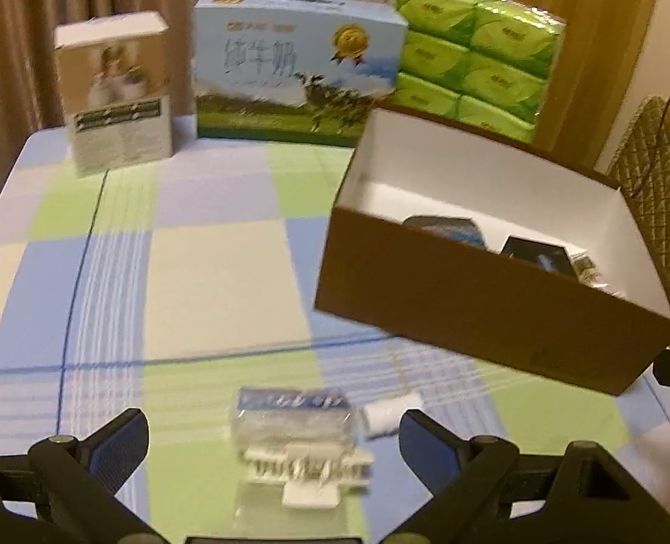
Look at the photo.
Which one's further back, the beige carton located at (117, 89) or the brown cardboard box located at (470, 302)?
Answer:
the beige carton
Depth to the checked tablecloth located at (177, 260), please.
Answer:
432 mm
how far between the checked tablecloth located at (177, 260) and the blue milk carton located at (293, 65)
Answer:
302 mm
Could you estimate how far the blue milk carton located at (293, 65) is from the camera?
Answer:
548 mm
